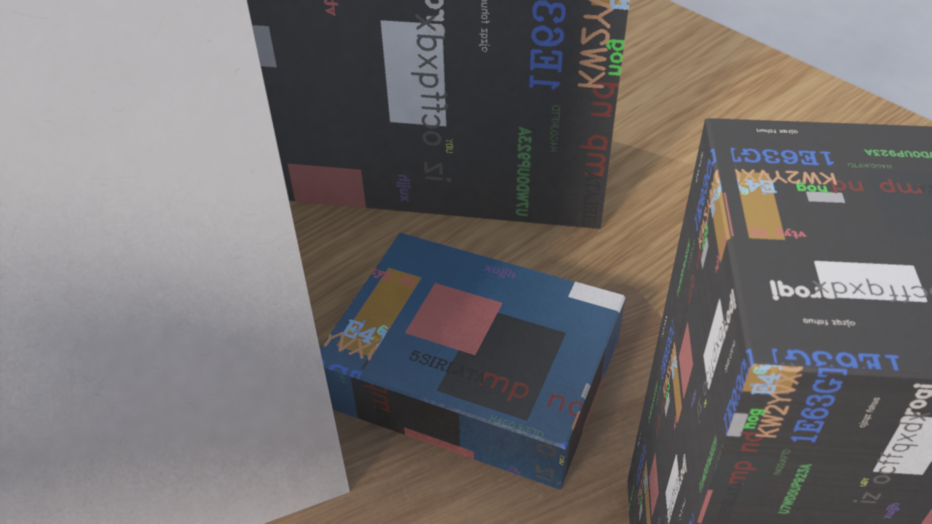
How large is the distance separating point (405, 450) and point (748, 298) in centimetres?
17.7

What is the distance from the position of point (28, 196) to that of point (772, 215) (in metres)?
0.15

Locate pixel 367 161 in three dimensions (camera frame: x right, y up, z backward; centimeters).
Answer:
(-4.2, 4.3, -37.3)

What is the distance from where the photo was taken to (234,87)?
177 mm

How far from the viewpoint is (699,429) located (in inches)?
7.04

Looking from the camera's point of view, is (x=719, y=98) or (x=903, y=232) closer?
(x=903, y=232)

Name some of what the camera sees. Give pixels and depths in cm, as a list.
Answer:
- box [474,356]: 29.9 cm

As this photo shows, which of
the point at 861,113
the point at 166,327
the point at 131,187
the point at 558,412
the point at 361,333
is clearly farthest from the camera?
the point at 861,113

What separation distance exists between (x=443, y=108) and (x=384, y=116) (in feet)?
0.08

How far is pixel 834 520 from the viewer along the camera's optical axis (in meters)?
0.17

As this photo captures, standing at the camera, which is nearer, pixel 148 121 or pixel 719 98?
pixel 148 121

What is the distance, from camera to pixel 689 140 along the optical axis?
16.71 inches

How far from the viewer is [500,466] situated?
0.29m

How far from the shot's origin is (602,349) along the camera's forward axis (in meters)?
0.30

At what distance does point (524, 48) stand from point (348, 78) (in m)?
0.07

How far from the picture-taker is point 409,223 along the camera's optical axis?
1.266ft

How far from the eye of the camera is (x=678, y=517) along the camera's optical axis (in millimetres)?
197

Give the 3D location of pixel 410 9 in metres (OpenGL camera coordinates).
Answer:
(-0.020, 0.092, -0.319)
